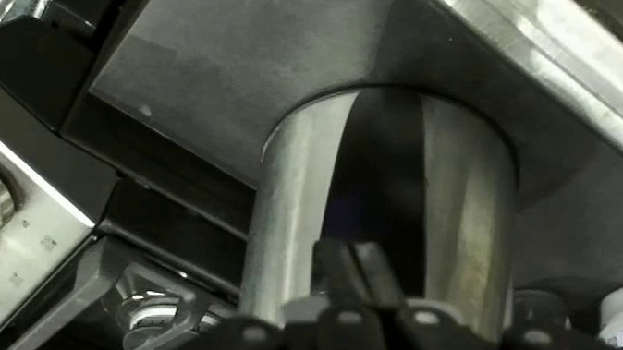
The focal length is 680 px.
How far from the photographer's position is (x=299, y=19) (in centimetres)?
36.3

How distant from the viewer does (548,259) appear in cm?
46.8

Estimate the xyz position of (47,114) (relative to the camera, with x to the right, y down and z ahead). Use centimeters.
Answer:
(-16.1, -3.8, 40.1)

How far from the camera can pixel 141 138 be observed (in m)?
0.43

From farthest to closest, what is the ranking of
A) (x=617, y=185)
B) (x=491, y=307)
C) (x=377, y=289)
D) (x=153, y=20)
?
(x=617, y=185), (x=153, y=20), (x=491, y=307), (x=377, y=289)

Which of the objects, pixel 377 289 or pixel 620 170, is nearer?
pixel 377 289

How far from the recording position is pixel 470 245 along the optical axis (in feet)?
1.12

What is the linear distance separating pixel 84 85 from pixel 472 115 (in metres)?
0.23

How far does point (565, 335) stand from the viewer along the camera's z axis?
12.4cm

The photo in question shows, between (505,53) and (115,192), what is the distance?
0.23 m

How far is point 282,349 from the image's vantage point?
119 millimetres

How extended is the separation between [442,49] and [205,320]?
8.46 inches

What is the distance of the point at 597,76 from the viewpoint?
14.20 inches

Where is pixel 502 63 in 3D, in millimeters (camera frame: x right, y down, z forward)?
(96, -56, 365)

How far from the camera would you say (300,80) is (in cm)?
38.9

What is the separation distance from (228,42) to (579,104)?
187 millimetres

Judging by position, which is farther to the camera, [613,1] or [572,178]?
[572,178]

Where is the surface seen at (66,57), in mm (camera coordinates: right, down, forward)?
(-159, -76, 431)

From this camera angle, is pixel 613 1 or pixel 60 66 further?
pixel 60 66

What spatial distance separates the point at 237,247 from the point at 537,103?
19.6 centimetres

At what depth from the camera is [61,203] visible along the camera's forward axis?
383mm

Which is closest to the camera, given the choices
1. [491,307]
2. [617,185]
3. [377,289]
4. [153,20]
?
[377,289]

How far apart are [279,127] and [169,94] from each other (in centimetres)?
7.0
